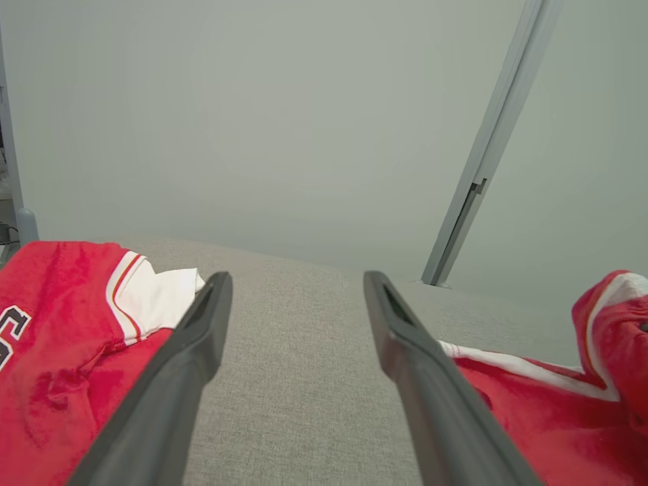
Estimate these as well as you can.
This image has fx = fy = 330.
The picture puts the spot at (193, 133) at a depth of 657 mm.
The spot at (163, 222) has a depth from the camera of 732 mm.
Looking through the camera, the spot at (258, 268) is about 428 mm away.
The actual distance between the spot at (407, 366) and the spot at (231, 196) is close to 687 mm.
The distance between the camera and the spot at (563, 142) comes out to 692 mm.
